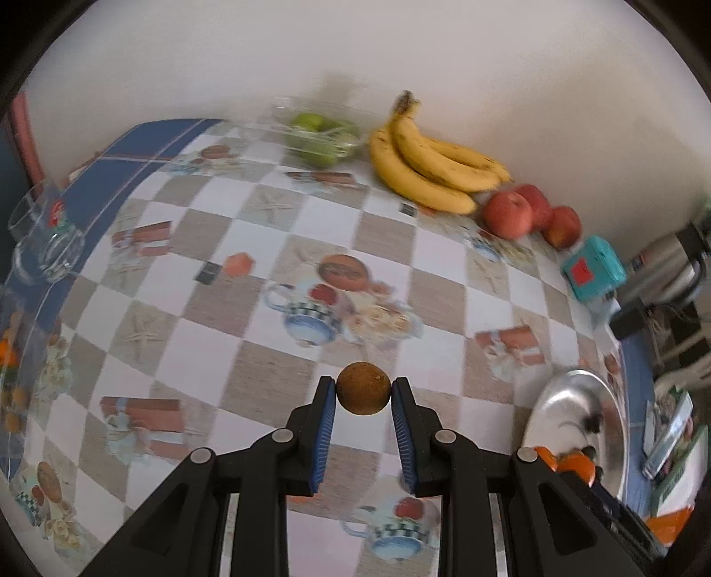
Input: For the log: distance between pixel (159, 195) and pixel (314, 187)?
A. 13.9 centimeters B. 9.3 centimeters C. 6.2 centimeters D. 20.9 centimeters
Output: D.
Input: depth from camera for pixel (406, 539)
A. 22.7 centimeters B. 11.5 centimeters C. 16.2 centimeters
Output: C.
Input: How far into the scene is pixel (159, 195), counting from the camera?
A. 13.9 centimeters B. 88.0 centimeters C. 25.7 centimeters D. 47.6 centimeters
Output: C.
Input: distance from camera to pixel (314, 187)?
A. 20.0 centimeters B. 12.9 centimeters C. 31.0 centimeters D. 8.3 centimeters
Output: C.
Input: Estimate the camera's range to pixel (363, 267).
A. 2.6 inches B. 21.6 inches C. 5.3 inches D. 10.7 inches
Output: D.
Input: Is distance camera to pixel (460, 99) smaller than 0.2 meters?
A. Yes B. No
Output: B.
